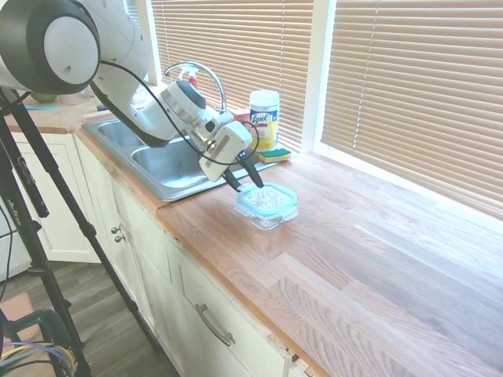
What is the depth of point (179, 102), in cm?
70.2
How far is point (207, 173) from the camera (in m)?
0.873
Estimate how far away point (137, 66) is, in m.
0.530
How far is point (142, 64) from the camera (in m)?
0.538
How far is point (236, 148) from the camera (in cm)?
76.2
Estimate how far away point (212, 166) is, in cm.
84.7
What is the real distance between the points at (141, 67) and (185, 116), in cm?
19.0
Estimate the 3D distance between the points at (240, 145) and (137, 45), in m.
0.317
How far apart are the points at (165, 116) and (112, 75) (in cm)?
19.5
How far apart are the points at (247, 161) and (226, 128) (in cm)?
9.6
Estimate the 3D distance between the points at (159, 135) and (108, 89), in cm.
18.5
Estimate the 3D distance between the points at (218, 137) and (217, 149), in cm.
4.5
